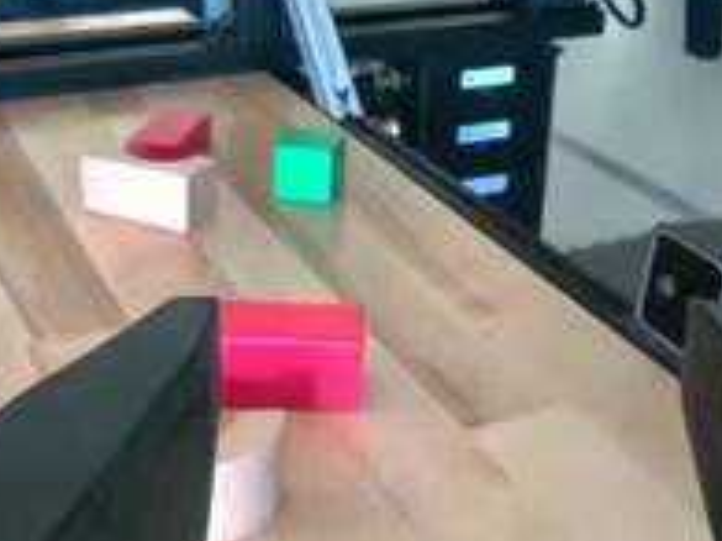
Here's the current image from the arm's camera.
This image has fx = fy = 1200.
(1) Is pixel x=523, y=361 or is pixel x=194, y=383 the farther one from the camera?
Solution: Pixel x=523, y=361
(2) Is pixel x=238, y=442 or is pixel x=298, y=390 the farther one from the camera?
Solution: Pixel x=298, y=390
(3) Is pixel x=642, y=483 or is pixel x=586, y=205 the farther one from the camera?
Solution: Pixel x=586, y=205
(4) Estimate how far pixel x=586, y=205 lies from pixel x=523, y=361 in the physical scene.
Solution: 2081 millimeters
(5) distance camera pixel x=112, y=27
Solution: 827 millimeters
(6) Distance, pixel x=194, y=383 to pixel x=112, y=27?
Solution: 773 millimeters
